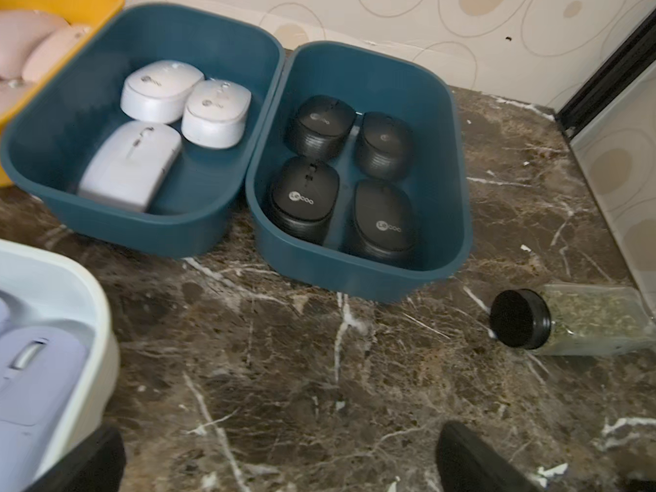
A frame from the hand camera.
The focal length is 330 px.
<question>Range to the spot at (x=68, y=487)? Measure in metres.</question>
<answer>The spot at (x=68, y=487) sits about 0.063 metres away.</answer>
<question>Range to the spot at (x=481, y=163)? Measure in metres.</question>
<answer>The spot at (x=481, y=163) sits about 0.413 metres away.</answer>
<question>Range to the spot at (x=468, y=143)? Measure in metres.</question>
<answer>The spot at (x=468, y=143) sits about 0.429 metres away.</answer>
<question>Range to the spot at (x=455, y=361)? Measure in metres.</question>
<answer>The spot at (x=455, y=361) sits about 0.271 metres away.</answer>
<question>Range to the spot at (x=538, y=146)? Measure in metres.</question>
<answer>The spot at (x=538, y=146) sits about 0.462 metres away.</answer>
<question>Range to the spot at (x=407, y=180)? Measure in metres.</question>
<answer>The spot at (x=407, y=180) sits about 0.343 metres away.</answer>
